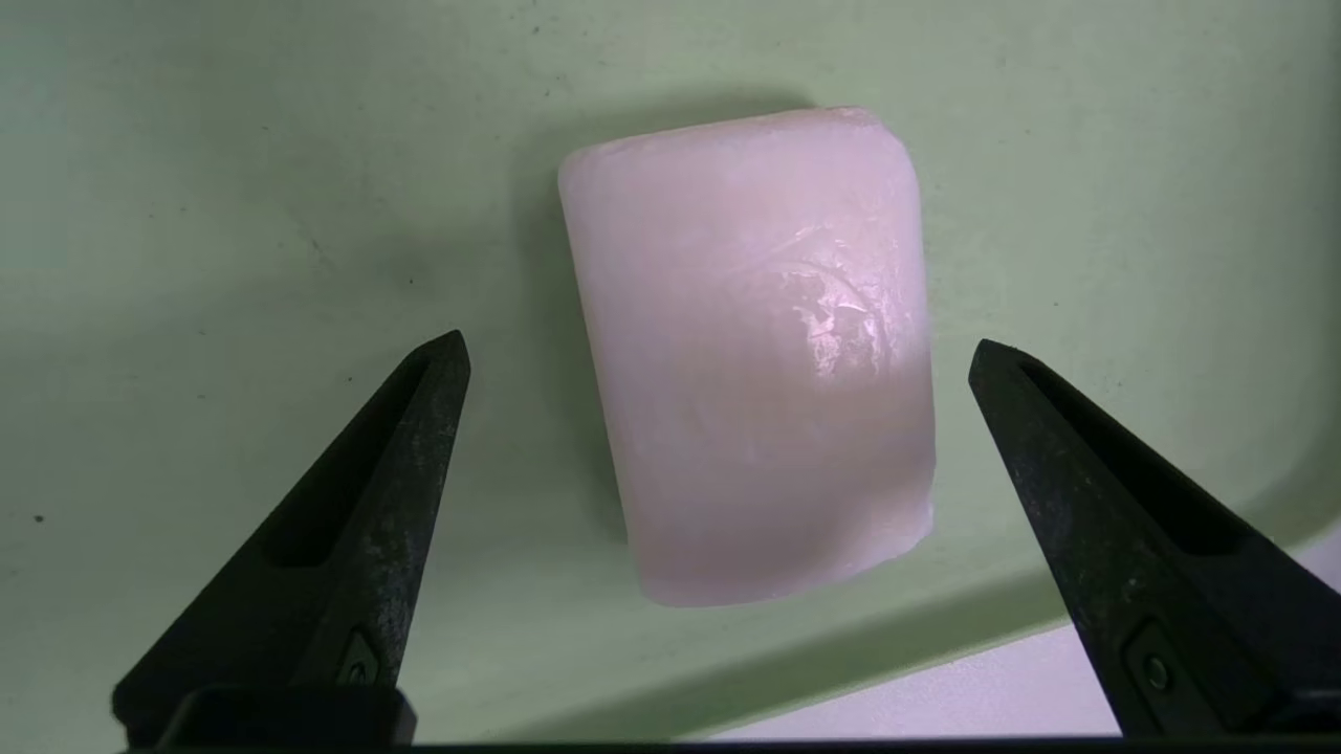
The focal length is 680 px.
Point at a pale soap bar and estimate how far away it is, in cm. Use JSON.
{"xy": [747, 226], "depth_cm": 11.1}
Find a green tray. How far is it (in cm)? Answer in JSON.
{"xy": [281, 158], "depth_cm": 12.3}
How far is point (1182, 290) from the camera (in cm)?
15.2
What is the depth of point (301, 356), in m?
0.132
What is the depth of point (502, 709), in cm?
15.7
